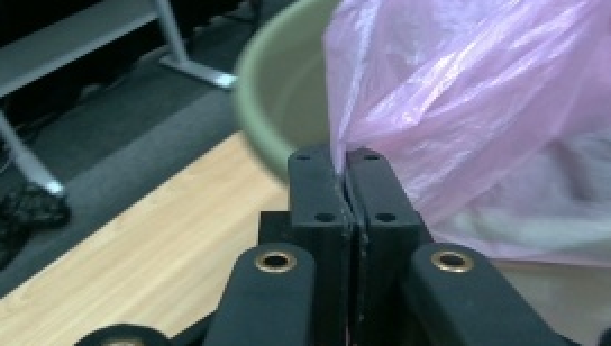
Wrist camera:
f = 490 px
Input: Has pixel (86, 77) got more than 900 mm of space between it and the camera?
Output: yes
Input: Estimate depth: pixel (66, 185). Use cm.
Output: I'd say 161.4 cm.
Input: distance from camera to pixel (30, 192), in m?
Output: About 1.438 m.
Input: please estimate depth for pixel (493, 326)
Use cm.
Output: 6.3 cm, roughly.
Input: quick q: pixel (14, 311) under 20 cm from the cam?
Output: no
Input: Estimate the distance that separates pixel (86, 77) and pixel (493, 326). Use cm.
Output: That's roughly 225.1 cm.
